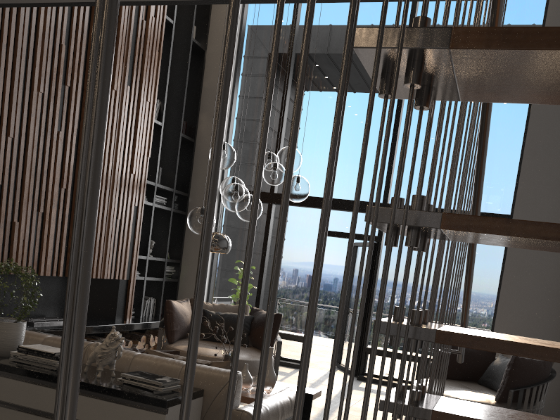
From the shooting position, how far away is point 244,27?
32.8 feet

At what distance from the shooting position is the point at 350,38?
0.62 m

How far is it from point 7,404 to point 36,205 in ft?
11.5

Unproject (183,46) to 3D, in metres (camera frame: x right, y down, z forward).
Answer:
(-1.38, -2.30, 9.48)

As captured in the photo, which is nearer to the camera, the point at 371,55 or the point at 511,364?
the point at 371,55

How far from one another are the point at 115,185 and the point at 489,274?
16.4ft

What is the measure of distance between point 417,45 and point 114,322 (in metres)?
7.33

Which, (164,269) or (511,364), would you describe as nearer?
(511,364)

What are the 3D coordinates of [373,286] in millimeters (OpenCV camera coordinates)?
(1334, 1077, 8700)

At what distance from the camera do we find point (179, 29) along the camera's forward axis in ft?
31.3

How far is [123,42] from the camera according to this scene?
301 inches

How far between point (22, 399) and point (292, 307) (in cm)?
620

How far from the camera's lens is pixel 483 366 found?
271 inches

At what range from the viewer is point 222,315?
7537 millimetres

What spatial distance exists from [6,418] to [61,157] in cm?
398

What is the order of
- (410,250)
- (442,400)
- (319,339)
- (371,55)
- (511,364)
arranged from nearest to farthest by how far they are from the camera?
(371,55) → (410,250) → (442,400) → (511,364) → (319,339)

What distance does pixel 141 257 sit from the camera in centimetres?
856

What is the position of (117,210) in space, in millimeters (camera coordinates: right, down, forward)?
(-1999, 8, 7742)

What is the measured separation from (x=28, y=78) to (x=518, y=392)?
222 inches

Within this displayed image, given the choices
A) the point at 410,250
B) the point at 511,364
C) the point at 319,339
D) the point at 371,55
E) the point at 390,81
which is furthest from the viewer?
the point at 319,339

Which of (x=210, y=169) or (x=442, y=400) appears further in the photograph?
(x=442, y=400)

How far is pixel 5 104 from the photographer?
6.00m

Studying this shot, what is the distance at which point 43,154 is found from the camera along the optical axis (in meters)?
6.51
